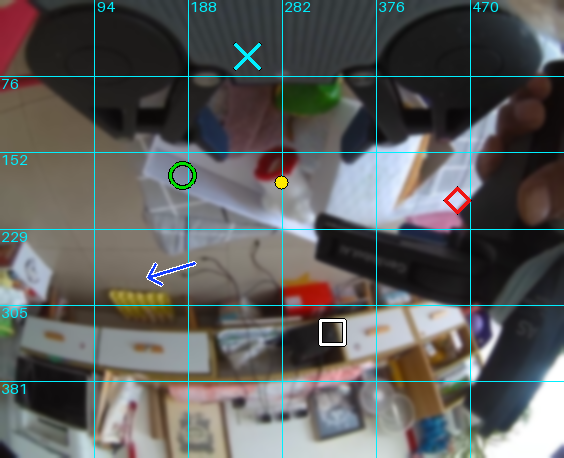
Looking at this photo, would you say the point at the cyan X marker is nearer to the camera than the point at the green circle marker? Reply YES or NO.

YES

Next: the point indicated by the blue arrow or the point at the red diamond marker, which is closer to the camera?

the point at the red diamond marker

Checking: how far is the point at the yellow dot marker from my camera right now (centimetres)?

around 26.2cm

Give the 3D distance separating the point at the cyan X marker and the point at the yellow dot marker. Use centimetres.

around 21.3cm

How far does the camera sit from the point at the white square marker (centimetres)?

around 96.1cm

